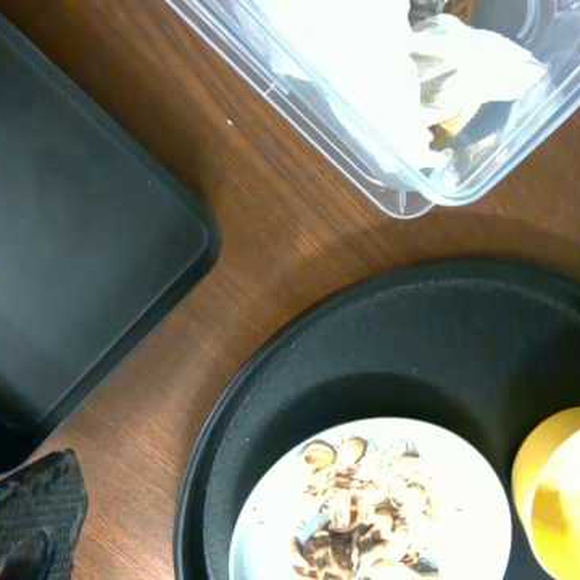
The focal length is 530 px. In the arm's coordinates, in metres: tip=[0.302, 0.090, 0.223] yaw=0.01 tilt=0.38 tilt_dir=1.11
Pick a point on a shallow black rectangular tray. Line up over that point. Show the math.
Shallow black rectangular tray: pixel (21, 240)
Where the gripper would land: (275, 301)
Error right in the picture ≈ -0.142 m
Error up in the picture ≈ 0.037 m
Picture right, in the arm's axes = (cos(yaw), sin(yaw)) = (cos(0.01), sin(0.01)) = (1.000, 0.010)
Picture up, in the arm's axes = (-sin(yaw), cos(yaw)) = (-0.010, 1.000)
Move = error right × picture right + error up × picture up = -0.142 × (1.000, 0.010) + 0.037 × (-0.010, 1.000) = (-0.142, 0.036) m
New position = tip + move = (0.302, 0.090) + (-0.142, 0.036) = (0.160, 0.126) m
Distance to move = √((-0.142)² + 0.036²) = 0.146 m
Lined up to begin with (within 0.02 m)? 0.146 ≥ 0.02, so no
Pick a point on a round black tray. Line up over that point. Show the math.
Round black tray: pixel (468, 345)
Where the gripper would land: (275, 301)
Error right in the picture ≈ 0.126 m
Error up in the picture ≈ -0.031 m
Picture right, in the arm's axes = (cos(yaw), sin(yaw)) = (cos(0.01), sin(0.01)) = (1.000, 0.010)
Picture up, in the arm's axes = (-sin(yaw), cos(yaw)) = (-0.010, 1.000)
Move = error right × picture right + error up × picture up = 0.126 × (1.000, 0.010) + (-0.031) × (-0.010, 1.000) = (0.126, -0.030) m
New position = tip + move = (0.302, 0.090) + (0.126, -0.030) = (0.428, 0.060) m
Distance to move = √(0.126² + (-0.030)²) = 0.130 m
Lined up to begin with (within 0.02 m)? 0.130 ≥ 0.02, so no
